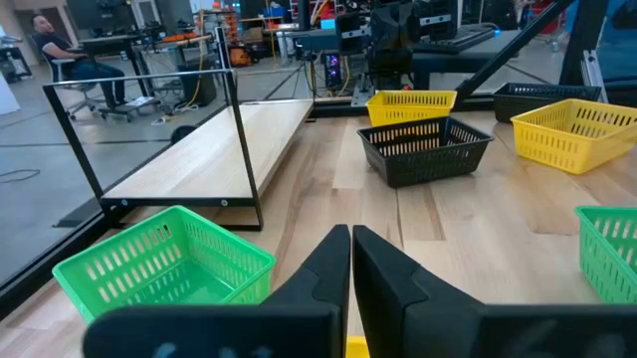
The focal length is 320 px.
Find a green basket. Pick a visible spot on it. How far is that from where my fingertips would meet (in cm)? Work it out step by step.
Where the fingertips would meet: at (351, 238), depth ≈ 11.0 cm
Green basket: at (175, 262), depth ≈ 33.3 cm
Ahead = object depth − fingertip depth = 33.3 − 11.0 = 22.3 cm
Right of the fingertips ≈ -16.1 cm
Down from the fingertips ≈ 6.4 cm
Distance = √(ahead² + right² + down²) = √(22.3² + (-16.1)² + 6.4²) = 28.2 cm
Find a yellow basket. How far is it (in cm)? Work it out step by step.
Pixel: (405, 109)
Edges: (368, 109), (455, 99)
Size in the image = √((455 − 368)² + (109 − 99)²) = 88 px
Real size ≈ 16.7 cm
Depth = focal length × real size ÷ size in the image = 320 × 16.7 ÷ 88 = 60.7 cm
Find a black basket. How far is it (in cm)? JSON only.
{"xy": [521, 97], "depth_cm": 57.1}
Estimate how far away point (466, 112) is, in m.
0.69
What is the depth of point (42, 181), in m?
2.69
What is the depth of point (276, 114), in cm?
64.2
